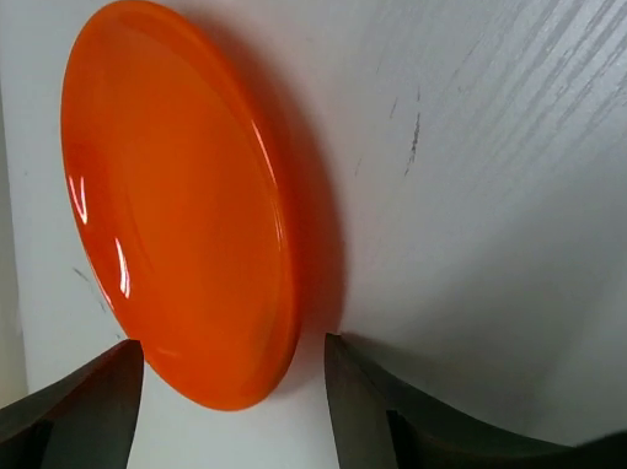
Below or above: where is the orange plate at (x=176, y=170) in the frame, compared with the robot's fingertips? Above
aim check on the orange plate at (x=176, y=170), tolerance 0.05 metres Yes
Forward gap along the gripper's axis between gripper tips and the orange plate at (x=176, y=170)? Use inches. 2.7 inches
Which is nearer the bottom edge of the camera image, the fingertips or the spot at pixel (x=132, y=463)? The spot at pixel (x=132, y=463)
